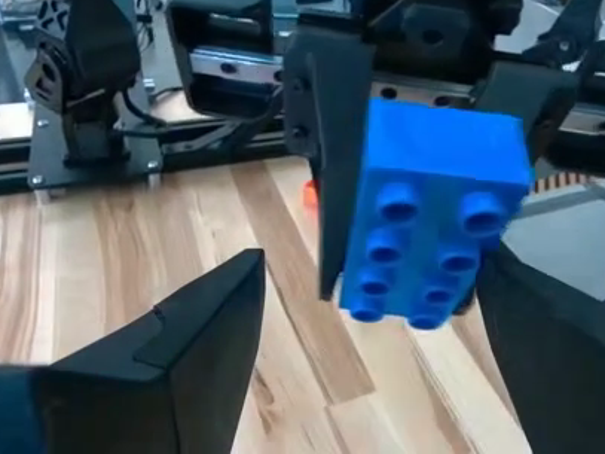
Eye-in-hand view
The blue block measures 30 mm across.
